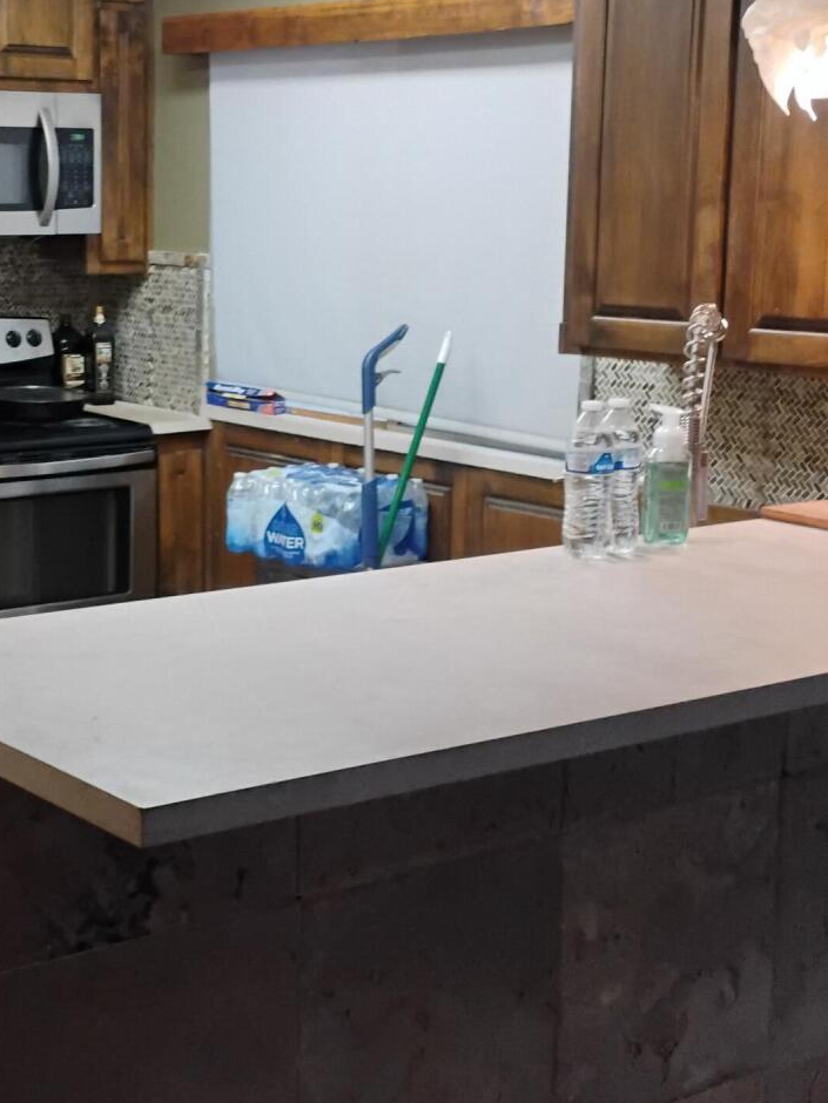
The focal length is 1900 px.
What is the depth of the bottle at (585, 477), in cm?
261.2
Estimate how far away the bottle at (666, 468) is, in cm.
276.7
